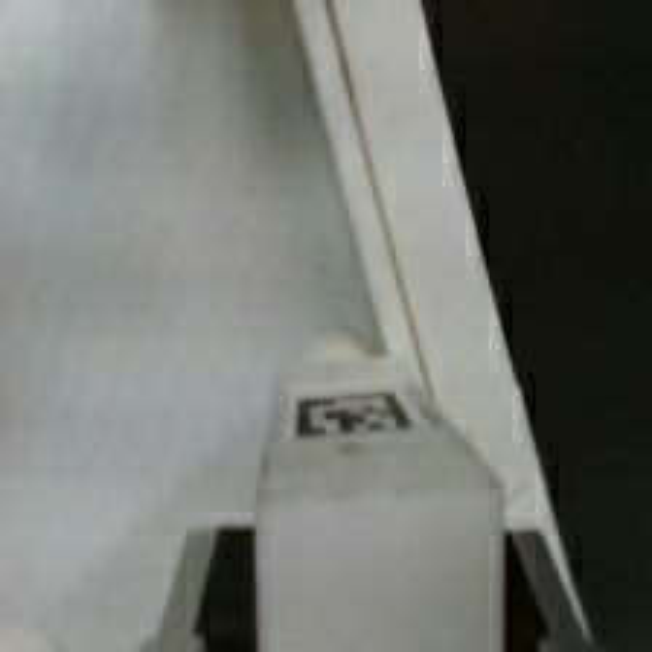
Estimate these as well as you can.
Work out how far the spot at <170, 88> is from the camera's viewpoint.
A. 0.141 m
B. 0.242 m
A
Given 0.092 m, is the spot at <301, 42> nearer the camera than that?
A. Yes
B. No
B
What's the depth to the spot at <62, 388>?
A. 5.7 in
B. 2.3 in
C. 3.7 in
A
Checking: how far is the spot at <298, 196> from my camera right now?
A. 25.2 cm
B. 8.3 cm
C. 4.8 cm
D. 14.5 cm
D
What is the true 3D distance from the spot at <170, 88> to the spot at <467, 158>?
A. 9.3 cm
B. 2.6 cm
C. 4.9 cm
A
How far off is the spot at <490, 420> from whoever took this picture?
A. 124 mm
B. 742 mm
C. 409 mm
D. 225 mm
A
